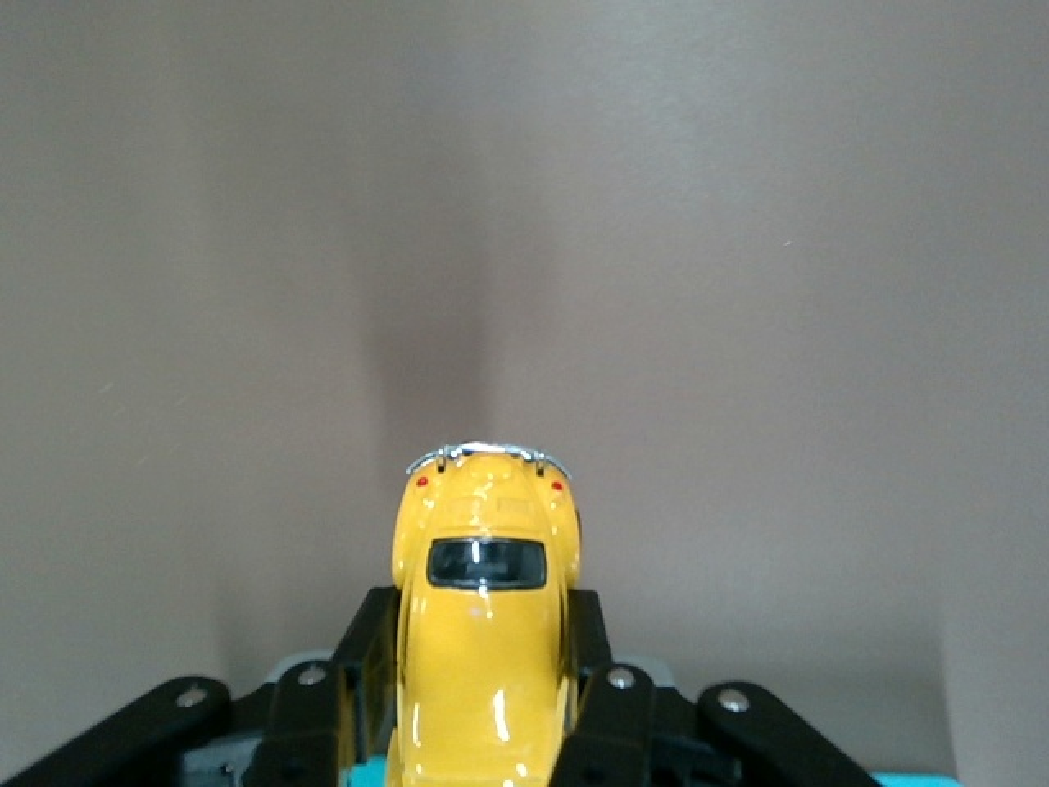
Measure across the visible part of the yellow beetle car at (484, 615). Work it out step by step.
True size ≈ 3.8 cm
Opposite edges: (399, 613), (568, 617)
Size in the image = sqrt((568 - 399)^2 + (617 - 613)^2) = 169 px
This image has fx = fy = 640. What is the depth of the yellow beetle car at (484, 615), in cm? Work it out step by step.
Depth = focal length * true size / size in the image = 640 * 3.8 / 169 = 14.4 cm
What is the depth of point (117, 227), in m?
0.28
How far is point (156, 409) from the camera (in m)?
0.29
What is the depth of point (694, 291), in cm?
26.8
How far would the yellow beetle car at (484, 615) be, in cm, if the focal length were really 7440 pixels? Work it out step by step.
Depth = focal length * true size / size in the image = 7440 * 3.8 / 169 = 167.3 cm
